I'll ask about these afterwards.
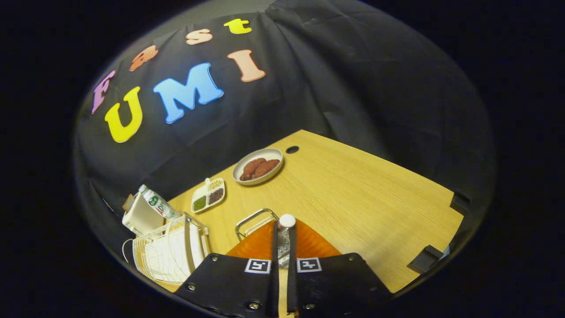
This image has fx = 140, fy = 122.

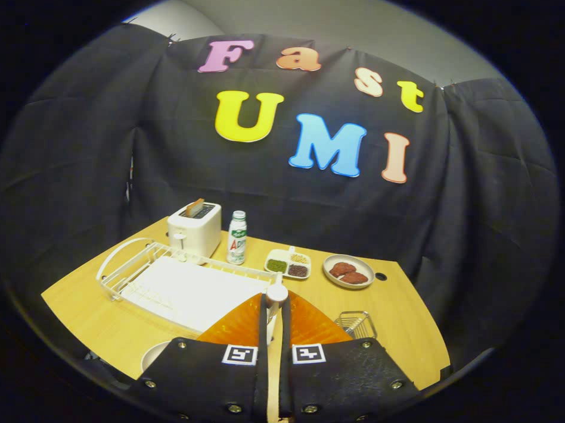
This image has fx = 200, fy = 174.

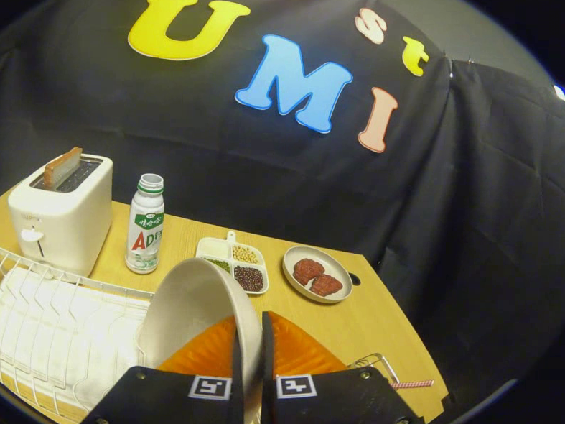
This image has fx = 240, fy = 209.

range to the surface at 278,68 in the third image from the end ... 74 cm
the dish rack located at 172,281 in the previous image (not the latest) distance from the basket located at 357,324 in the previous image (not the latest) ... 49 cm
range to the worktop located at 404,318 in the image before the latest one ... 40 cm
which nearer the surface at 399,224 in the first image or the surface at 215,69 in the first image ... the surface at 399,224 in the first image
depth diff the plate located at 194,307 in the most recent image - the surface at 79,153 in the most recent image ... -10 cm
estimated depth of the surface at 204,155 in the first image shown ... 71 cm
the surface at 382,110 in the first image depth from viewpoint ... 60 cm
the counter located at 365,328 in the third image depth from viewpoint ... 44 cm
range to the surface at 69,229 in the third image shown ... 20 cm
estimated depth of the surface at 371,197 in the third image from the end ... 26 cm
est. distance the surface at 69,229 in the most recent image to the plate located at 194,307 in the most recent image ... 20 cm
